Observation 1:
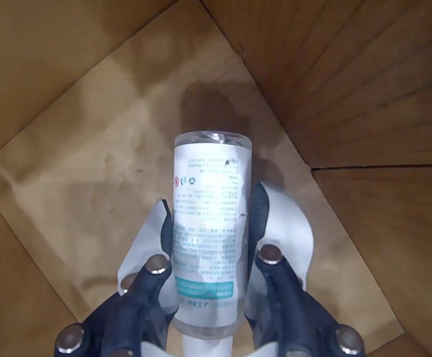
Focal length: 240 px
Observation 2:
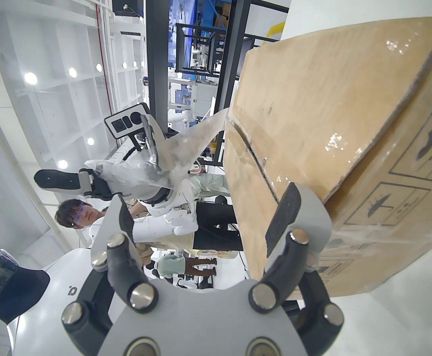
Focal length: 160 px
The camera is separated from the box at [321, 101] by 10 cm.
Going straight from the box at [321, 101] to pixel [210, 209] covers 100 cm.
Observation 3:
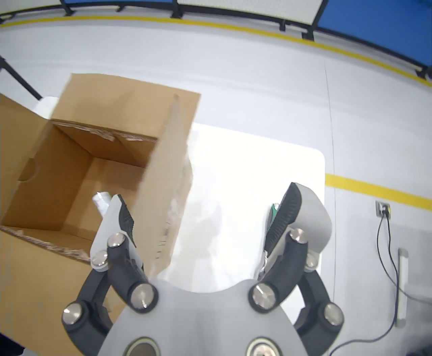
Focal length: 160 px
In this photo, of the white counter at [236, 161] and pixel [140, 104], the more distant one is the white counter at [236, 161].
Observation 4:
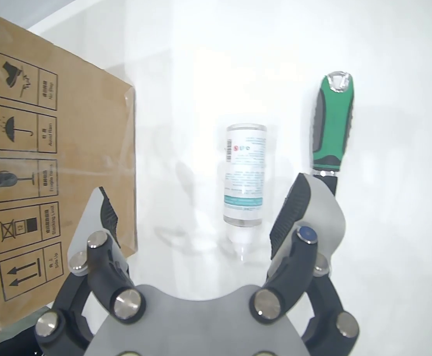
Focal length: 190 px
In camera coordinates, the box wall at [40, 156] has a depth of 14 cm.
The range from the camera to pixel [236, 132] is 17 cm.
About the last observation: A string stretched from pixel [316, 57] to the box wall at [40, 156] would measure 27 cm.
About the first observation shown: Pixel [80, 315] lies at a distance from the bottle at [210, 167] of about 18 cm.
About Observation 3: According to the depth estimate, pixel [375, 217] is 105 cm from the camera.
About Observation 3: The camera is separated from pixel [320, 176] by 46 cm.
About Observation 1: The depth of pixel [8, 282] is 16 cm.
